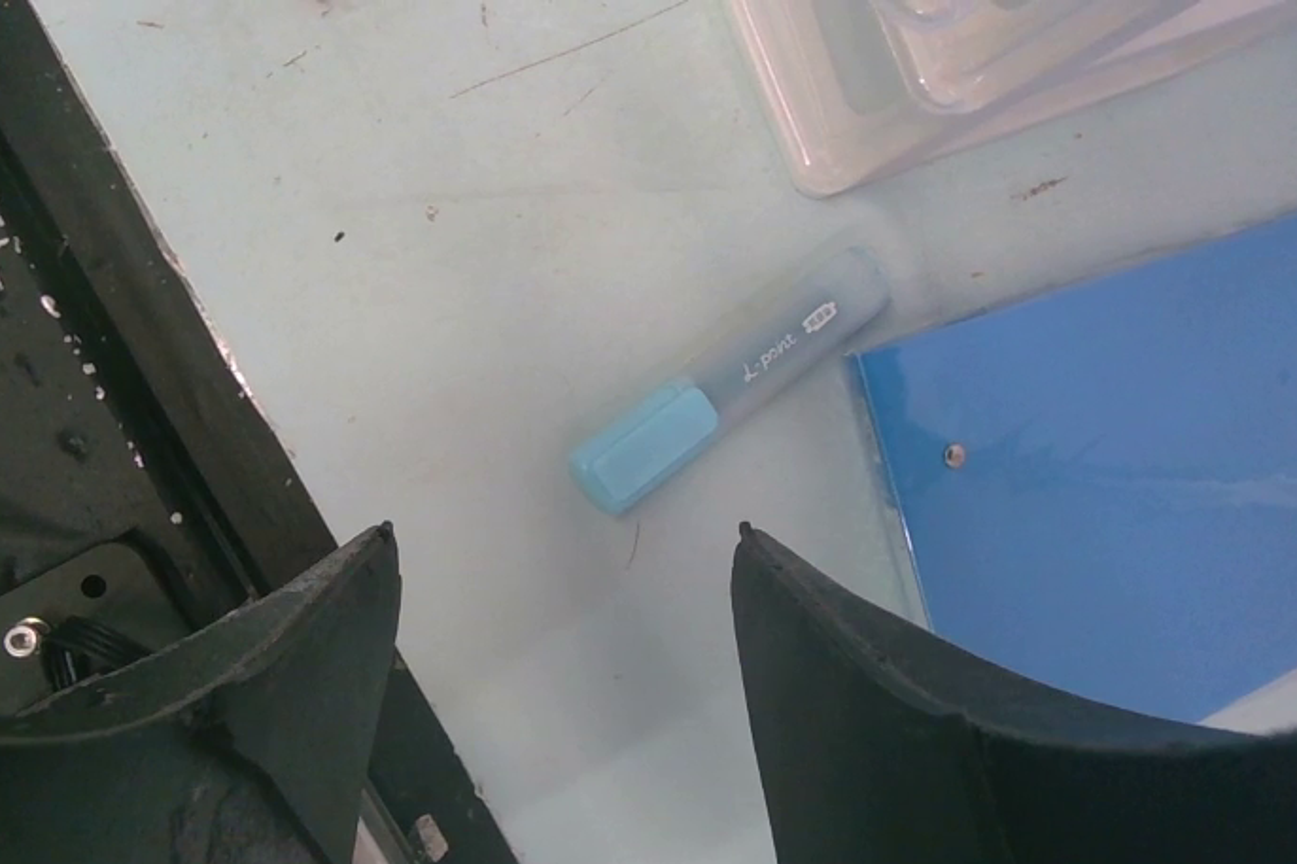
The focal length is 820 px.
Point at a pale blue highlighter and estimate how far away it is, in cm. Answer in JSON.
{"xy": [728, 388], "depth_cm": 24.9}
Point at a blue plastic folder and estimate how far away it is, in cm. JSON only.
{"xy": [1125, 454], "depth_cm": 27.6}
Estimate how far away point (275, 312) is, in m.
0.24
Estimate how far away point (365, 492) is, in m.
0.24
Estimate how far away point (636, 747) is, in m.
0.26
